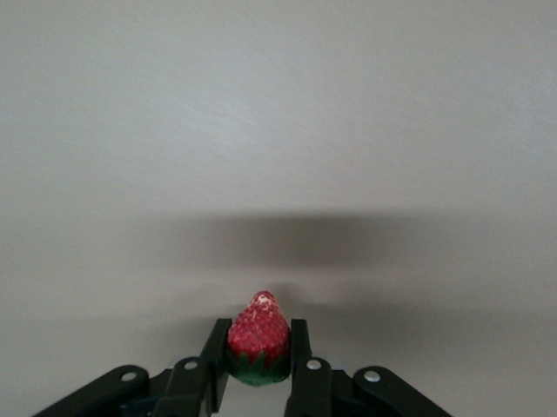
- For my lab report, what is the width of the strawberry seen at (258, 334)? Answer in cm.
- 2.7 cm
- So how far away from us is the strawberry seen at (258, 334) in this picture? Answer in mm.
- 138 mm
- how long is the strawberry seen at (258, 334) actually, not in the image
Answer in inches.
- 1.5 in
